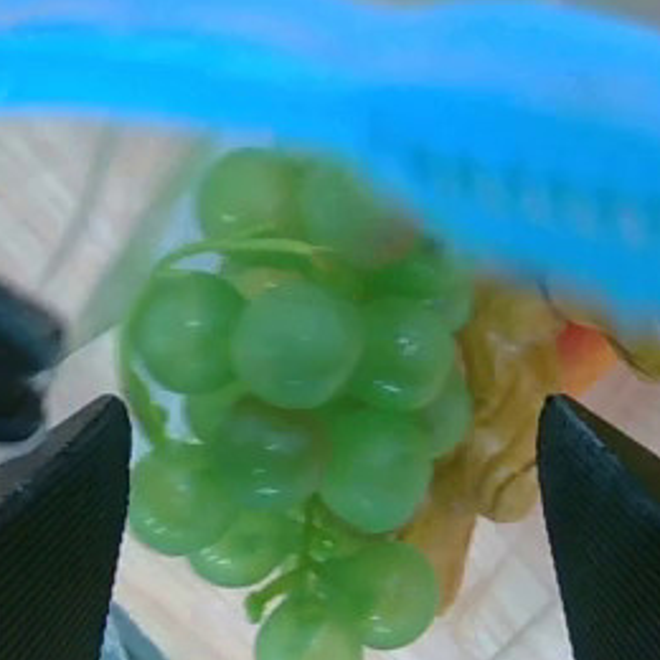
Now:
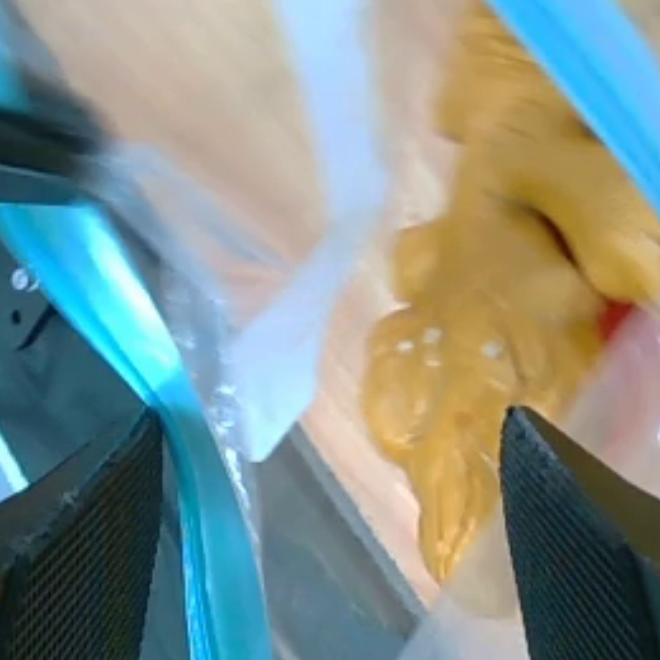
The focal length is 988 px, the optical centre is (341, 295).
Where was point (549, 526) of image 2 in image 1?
on the gripper
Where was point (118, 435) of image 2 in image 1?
on the gripper
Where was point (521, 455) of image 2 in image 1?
on the gripper
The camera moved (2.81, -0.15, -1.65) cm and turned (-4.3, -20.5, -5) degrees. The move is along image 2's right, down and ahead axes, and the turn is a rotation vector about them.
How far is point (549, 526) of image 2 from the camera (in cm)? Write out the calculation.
In image 1: it moves with the camera, so can't triangulate
Estimated depth ≈ 11.6 cm
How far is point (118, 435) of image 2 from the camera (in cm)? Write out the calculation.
In image 1: it moves with the camera, so can't triangulate
Estimated depth ≈ 13.0 cm
